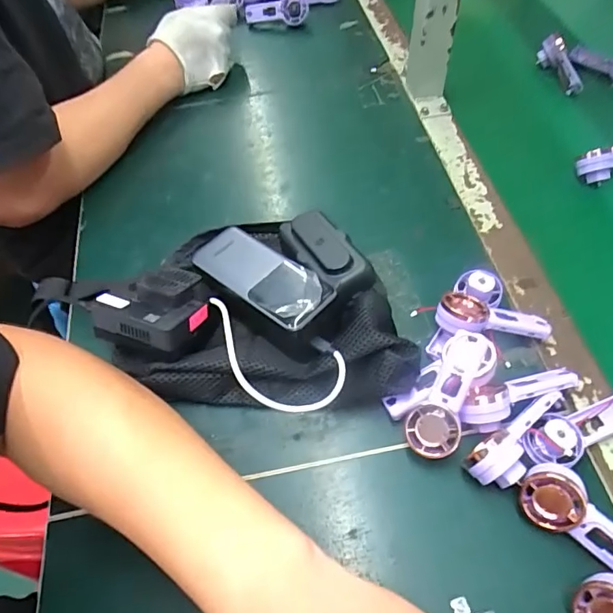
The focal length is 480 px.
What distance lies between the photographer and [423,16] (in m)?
0.542

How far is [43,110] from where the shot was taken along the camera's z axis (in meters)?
0.454

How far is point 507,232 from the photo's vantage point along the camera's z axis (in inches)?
18.85

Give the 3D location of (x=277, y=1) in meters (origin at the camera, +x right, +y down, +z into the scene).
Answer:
(-0.042, -0.453, 0.729)

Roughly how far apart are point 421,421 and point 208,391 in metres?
0.168

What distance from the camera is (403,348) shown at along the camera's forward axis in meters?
0.359

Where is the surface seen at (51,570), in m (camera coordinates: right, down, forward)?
(-0.178, 0.185, 0.332)

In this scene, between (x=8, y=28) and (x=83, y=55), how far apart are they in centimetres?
14.2

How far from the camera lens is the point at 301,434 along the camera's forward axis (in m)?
0.373

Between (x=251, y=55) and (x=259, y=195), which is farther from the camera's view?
(x=251, y=55)

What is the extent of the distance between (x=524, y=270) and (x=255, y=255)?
0.832 ft

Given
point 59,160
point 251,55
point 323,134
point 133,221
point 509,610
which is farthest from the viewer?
point 251,55

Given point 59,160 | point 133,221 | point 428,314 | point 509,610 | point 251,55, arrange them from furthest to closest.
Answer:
point 251,55
point 133,221
point 59,160
point 428,314
point 509,610

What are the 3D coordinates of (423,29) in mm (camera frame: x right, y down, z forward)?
(131, -307, 539)

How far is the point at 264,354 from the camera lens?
1.298ft

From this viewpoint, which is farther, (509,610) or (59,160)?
(59,160)

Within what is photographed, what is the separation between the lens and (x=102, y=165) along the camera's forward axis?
1.815ft

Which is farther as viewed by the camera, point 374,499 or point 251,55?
point 251,55

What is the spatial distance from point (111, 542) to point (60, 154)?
0.349 metres

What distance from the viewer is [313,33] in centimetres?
71.3

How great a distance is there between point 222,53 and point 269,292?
42.1 centimetres

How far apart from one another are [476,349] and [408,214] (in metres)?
0.216

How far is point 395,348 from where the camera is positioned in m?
0.359
